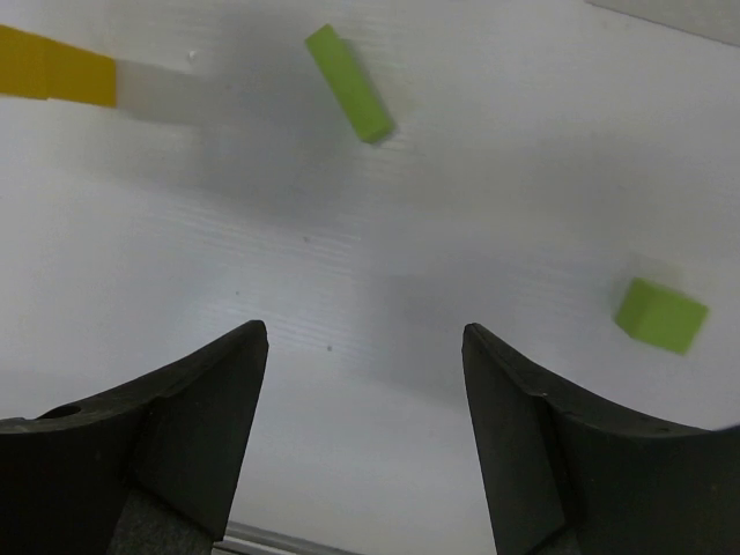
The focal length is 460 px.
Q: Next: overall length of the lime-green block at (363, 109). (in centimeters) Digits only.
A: 5.2
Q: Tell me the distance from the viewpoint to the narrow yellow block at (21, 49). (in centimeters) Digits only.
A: 17.8
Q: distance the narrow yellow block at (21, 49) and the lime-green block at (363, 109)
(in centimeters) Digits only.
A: 13.8
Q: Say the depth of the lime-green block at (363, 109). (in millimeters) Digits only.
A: 198
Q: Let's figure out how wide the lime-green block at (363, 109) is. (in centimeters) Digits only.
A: 1.4
